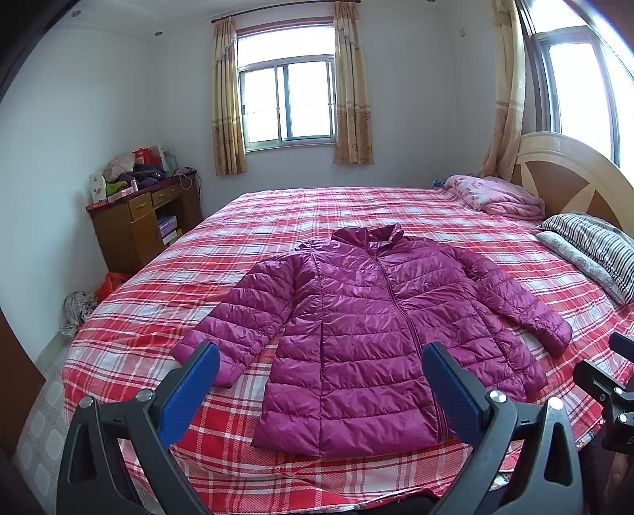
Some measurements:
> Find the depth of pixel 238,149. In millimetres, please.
Maybe 2112 millimetres.
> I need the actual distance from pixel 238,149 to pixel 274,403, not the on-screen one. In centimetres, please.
About 242.4 centimetres, straight-line.
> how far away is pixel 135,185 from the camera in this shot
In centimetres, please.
Roughly 144.1 centimetres from the viewpoint.
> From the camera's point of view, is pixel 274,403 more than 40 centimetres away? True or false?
False
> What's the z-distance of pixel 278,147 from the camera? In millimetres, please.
The depth is 2168 millimetres.
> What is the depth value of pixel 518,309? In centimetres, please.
It's about 37.3 centimetres away.
